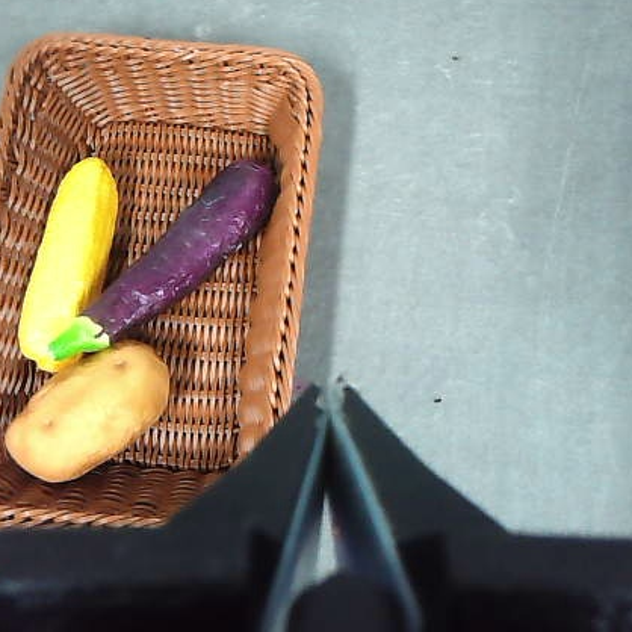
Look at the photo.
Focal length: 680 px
With the camera turning leftward, would whatever is at the centre of the current view leave the shot later or earlier than the purple eggplant?
earlier

With y growing downward, would a filter keeping objects whose y is greater than the y of the tan potato keep the purple eggplant?
no

Ignoring the half of the frame that the tan potato is missing from, which half remains to look at, right or left?
left

